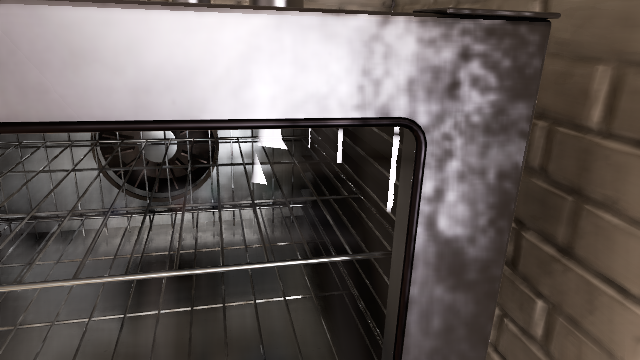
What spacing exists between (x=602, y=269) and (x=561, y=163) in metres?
0.13

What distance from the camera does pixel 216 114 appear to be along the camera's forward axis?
0.28 m

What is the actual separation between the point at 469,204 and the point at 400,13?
0.16 metres

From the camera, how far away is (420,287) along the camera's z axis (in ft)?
1.19

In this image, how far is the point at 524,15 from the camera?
0.30 metres

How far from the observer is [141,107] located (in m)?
0.27

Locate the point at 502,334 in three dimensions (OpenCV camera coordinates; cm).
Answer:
(27.7, 23.5, 66.7)

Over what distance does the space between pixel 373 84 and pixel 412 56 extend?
1.27 inches

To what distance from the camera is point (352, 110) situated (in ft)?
0.98

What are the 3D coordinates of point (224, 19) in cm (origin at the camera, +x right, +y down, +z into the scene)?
(-5.7, -9.5, 26.1)

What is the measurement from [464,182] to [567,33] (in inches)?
12.17

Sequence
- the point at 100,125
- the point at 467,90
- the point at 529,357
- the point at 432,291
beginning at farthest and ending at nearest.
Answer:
the point at 529,357 → the point at 432,291 → the point at 467,90 → the point at 100,125

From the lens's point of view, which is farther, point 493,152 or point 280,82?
point 493,152

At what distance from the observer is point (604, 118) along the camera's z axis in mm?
482

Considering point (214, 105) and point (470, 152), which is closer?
point (214, 105)

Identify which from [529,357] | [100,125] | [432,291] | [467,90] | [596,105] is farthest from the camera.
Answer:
[529,357]

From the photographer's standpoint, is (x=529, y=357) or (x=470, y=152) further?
(x=529, y=357)

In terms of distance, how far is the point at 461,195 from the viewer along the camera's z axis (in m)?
0.34

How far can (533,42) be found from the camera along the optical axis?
12.31 inches

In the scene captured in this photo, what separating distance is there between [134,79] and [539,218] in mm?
525

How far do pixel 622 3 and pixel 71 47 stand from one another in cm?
50.4

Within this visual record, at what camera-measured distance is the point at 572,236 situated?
528 mm

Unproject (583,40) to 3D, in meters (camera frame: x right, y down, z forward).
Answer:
(0.298, -0.158, 0.497)
